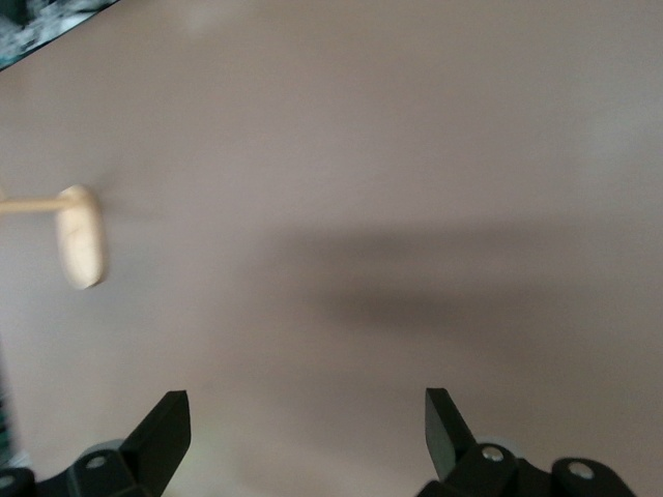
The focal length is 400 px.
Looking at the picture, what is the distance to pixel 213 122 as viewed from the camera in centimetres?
53.2

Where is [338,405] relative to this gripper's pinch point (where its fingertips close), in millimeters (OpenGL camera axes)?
(16, -144, -362)

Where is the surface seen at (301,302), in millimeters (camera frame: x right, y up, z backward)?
(-42, -69, -524)

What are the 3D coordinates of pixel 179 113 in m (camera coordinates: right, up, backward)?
(-0.216, 0.192, -0.559)

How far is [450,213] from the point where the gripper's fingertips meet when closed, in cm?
29.2

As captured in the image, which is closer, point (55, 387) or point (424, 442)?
point (424, 442)

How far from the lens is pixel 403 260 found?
445mm

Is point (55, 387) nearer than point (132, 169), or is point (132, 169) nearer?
point (132, 169)

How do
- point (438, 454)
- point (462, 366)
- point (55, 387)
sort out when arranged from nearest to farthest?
point (438, 454)
point (462, 366)
point (55, 387)

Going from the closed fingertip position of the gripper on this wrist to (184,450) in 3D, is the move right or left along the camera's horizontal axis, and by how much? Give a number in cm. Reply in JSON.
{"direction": "left", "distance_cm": 4.4}

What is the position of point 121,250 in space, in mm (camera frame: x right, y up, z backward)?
(-363, 0, -682)

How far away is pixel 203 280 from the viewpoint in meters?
0.597

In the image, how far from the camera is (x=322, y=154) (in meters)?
0.469

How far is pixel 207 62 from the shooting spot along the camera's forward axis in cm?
51.9

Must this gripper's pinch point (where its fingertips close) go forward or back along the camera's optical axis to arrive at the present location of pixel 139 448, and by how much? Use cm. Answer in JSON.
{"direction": "back", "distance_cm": 5.0}

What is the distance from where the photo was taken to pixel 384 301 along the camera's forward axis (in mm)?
465

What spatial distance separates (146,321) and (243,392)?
8.59 inches

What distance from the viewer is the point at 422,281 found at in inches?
17.21

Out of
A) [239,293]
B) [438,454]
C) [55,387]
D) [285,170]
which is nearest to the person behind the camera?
[438,454]

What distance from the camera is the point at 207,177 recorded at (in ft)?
1.823

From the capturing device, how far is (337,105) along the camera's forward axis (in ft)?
1.474

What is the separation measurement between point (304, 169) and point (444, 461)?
403 millimetres

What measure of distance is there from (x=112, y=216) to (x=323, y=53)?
0.466 meters

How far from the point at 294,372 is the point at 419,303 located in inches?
8.37

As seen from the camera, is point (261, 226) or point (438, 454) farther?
point (261, 226)

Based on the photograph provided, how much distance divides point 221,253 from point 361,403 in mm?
280

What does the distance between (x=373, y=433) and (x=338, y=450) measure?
0.221ft
